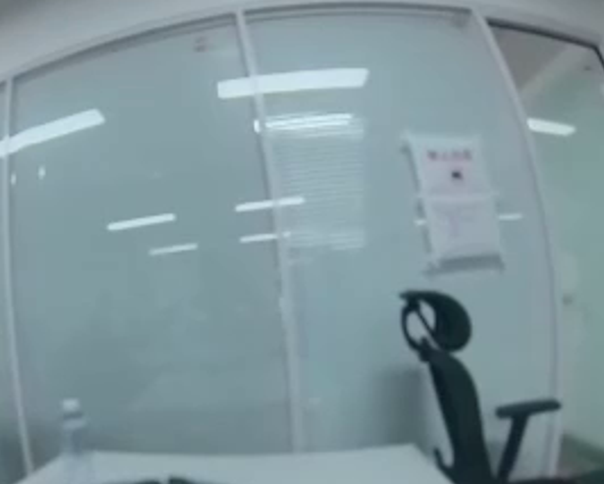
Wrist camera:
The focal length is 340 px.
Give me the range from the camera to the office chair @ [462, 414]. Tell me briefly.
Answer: Close to 73.4cm.
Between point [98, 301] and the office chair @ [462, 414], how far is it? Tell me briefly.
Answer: Roughly 115.2cm in a straight line.
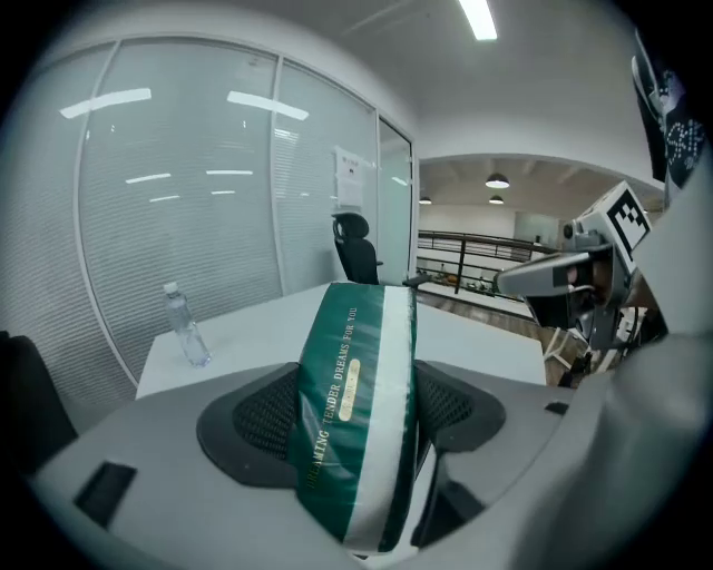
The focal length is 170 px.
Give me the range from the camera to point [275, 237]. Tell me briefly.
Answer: Close to 94.9cm.
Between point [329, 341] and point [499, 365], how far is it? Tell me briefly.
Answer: Roughly 49.4cm in a straight line.
